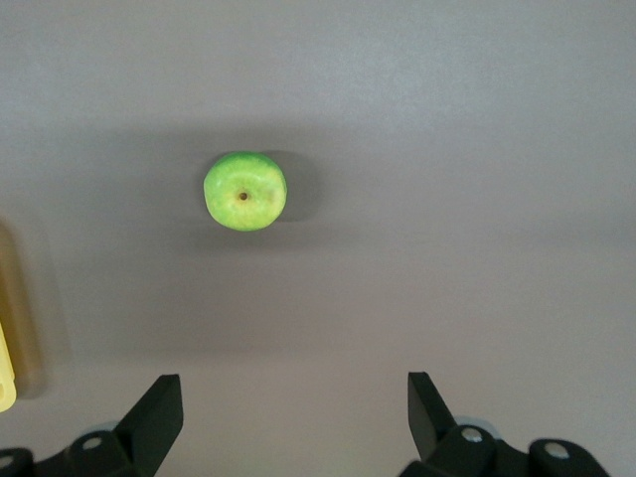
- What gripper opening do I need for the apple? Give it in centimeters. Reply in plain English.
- About 7.9 cm across.
